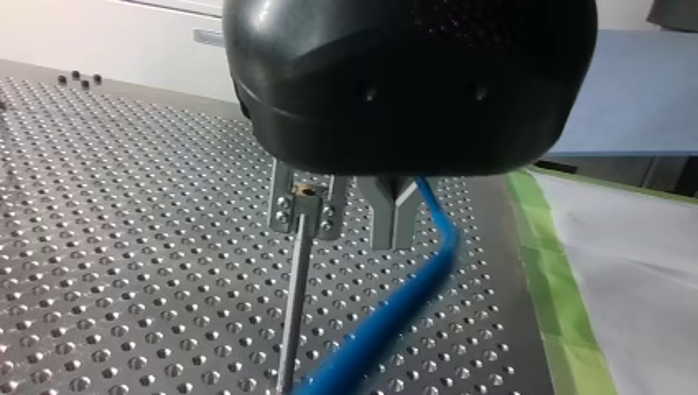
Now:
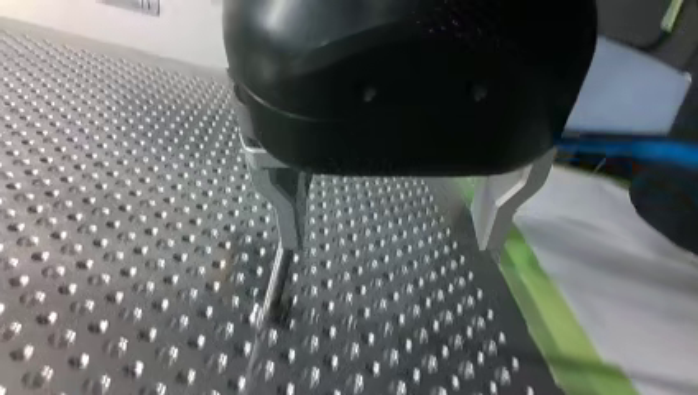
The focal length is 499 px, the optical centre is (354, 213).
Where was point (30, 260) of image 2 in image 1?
[82, 345]
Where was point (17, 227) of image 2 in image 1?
[78, 309]
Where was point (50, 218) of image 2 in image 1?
[106, 298]
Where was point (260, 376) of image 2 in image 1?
out of view
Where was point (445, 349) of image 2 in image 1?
out of view
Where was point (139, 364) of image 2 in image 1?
out of view
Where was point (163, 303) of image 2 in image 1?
[186, 388]
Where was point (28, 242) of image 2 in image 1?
[85, 325]
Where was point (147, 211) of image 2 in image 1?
[190, 285]
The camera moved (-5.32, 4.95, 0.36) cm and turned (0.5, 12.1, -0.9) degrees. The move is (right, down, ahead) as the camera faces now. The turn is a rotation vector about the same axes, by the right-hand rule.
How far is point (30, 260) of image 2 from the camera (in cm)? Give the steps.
Match in image 1: (82, 345)
Lens distortion: small
With the camera's turn undone = (82, 345) rotated by (-0.5, -12.1, 0.9) degrees = (-79, 365)
Shift in x = -79 − 30 = -109 px
Pixels from centre = -79 − 354 = -433 px
Depth = (focal length × move right − pixels from centre × move ahead) ÷ shift = (499 × (-5.32) − (-433) × 0.36) ÷ (-109) = (-2654.68 − (-155.88)) ÷ (-109) = -2498.8 ÷ (-109) = 22.9 cm
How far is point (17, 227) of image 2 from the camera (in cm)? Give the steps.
Match in image 1: (78, 309)
Lens distortion: small
With the camera's turn undone = (78, 309) rotated by (-0.5, -12.1, 0.9) degrees = (-83, 323)
Shift in x = -83 − 17 = -100 px
Pixels from centre = -83 − 354 = -437 px
Depth = (focal length × move right − pixels from centre × move ahead) ÷ shift = (499 × (-5.32) − (-437) × 0.36) ÷ (-100) = (-2654.68 − (-157.32)) ÷ (-100) = -2497.36 ÷ (-100) = 25.0 cm
